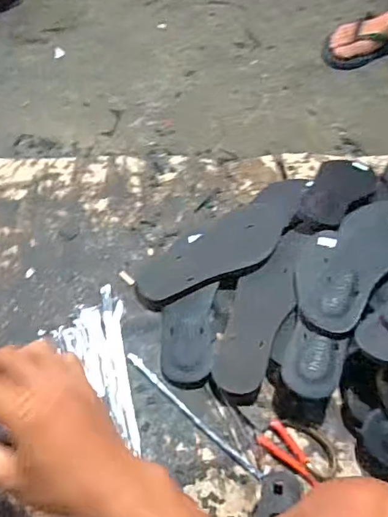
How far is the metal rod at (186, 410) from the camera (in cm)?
66.3
